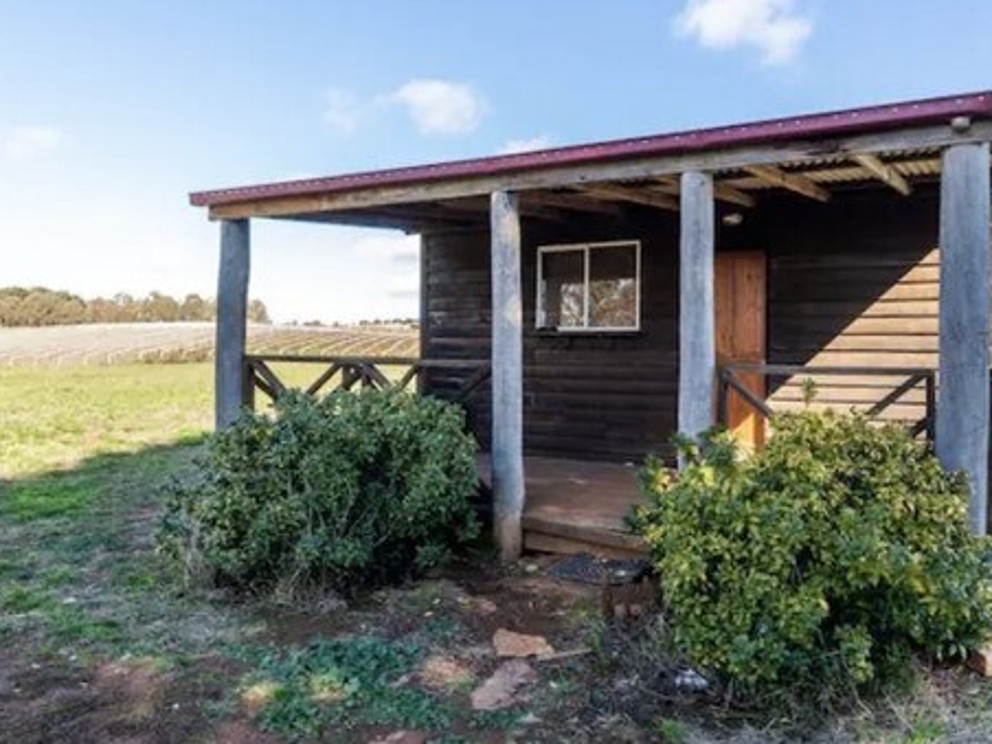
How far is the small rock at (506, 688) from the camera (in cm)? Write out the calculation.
Opposite edges: (477, 710), (528, 662)
Physical size ≈ 34.5 cm
Apparent size = √((528 - 477)² + (710 - 662)²) = 70 px
Focal length ≈ 770 px
Distance from the camera = focal length × physical size / apparent size = 770 × 34.5 / 70 = 379.5 cm
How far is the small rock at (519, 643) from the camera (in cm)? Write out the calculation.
Opposite edges: (491, 642), (554, 648)
Physical size ≈ 34.7 cm
Apparent size = √((554 - 491)² + (648 - 642)²) = 63 px
Distance from the camera = focal length × physical size / apparent size = 770 × 34.7 / 63 = 424.1 cm
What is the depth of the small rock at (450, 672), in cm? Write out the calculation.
Opposite edges: (419, 668), (475, 677)
Physical size ≈ 28.7 cm
Apparent size = √((475 - 419)² + (677 - 668)²) = 57 px
Distance from the camera = focal length × physical size / apparent size = 770 × 28.7 / 57 = 387.7 cm
